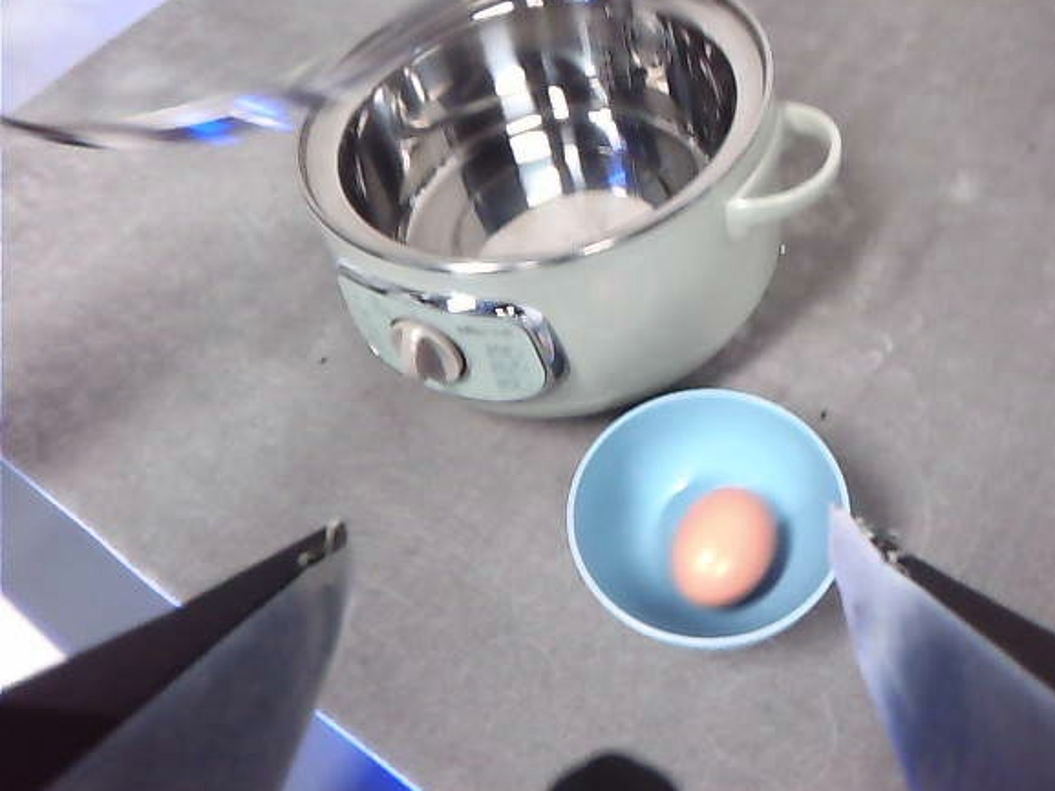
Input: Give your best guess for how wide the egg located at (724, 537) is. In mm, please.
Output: Roughly 47 mm
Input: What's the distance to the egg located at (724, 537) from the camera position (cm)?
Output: Roughly 36.3 cm
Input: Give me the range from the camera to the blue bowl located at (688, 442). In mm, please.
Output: Roughly 399 mm
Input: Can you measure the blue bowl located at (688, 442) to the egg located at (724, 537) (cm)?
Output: Roughly 5.4 cm
